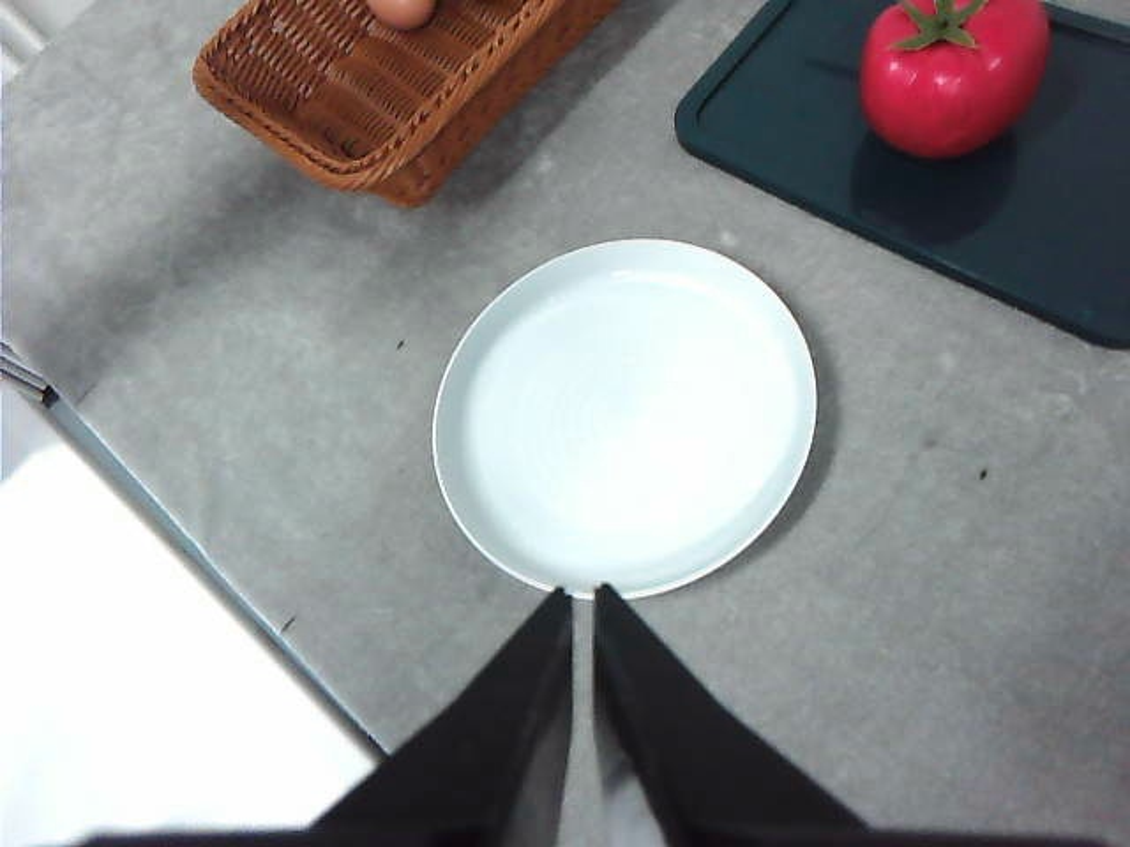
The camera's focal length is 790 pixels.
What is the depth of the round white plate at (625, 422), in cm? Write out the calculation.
True span ≈ 18.4 cm
Opposite edges: (435, 418), (814, 418)
Apparent span = 814 - 435 = 379 px
Depth = focal length · true span / apparent span = 790 · 18.4 / 379 = 38.4 cm
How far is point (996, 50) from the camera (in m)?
0.343
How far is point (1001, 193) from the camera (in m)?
0.383
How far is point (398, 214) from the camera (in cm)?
49.0
